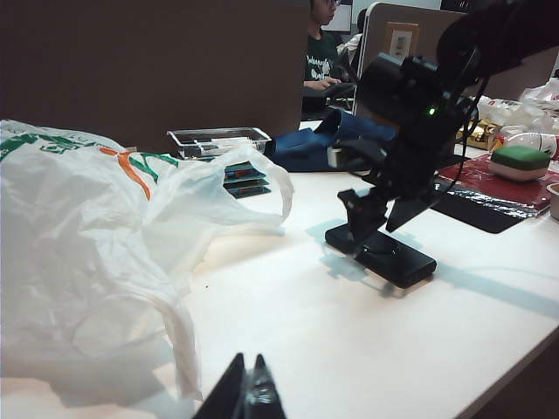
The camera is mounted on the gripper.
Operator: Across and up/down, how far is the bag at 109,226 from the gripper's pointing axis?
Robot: Left by 13.0 centimeters; down by 8.1 centimeters
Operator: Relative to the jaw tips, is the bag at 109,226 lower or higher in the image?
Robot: Higher
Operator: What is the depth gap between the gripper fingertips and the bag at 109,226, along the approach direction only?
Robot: 19.9 centimeters
